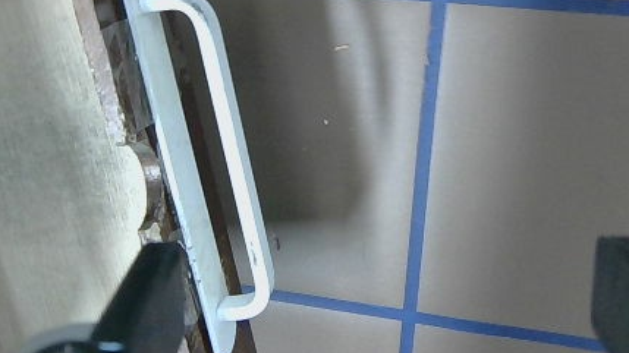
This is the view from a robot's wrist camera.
> how much sideways and how much vertical for the gripper to target the handle near (223,308)
Go 7.0 centimetres to the left and 10.4 centimetres down.
> How much further along its pointing direction must the tool tip go to reach the level of the handle near (223,308)?
15.6 centimetres or so.
